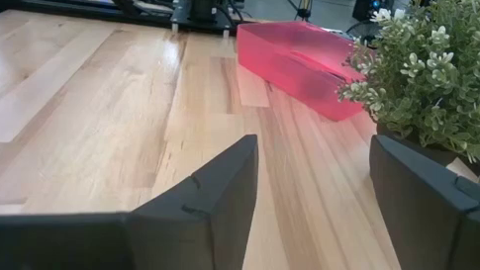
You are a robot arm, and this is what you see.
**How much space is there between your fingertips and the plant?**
roughly 171 millimetres

